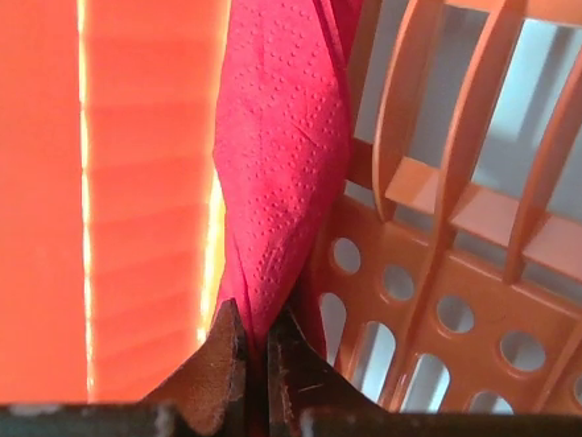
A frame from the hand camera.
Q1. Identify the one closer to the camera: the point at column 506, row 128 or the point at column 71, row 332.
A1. the point at column 506, row 128

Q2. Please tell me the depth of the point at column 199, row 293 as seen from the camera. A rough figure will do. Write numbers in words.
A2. nineteen centimetres

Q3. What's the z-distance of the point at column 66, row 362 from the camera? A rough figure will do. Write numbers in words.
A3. sixteen centimetres

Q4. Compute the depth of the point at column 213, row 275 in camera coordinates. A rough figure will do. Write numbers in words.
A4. eighteen centimetres

